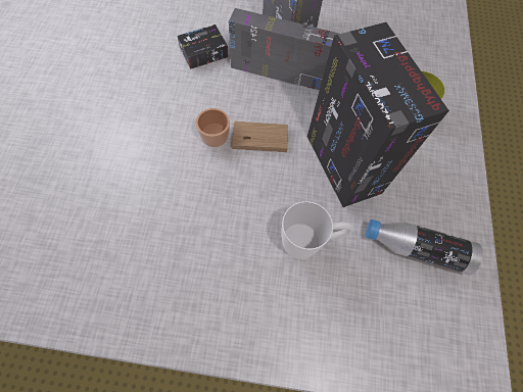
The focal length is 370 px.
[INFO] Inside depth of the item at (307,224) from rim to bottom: 74 mm
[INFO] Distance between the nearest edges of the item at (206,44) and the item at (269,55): 14 mm
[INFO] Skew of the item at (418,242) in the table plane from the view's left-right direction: 17°
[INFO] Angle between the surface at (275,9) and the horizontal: 90°
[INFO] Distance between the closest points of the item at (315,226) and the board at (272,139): 134 mm
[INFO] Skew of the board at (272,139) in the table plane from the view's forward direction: 88°
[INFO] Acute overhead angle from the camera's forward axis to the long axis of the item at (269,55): 78°
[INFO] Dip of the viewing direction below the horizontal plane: 66°
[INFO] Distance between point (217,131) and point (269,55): 169 mm
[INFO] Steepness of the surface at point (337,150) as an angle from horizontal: 90°
